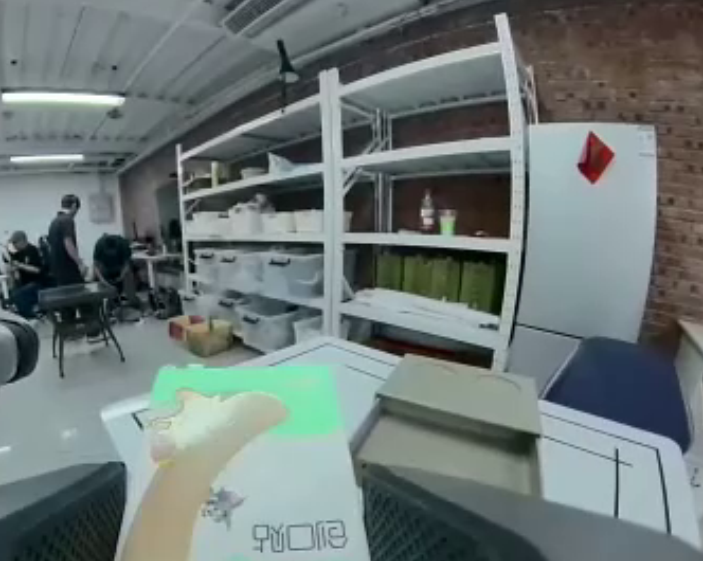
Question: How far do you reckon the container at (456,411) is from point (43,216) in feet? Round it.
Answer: 21 ft

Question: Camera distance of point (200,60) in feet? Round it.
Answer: 9 ft

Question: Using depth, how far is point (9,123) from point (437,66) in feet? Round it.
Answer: 16 ft

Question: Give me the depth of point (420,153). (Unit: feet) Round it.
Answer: 5 ft

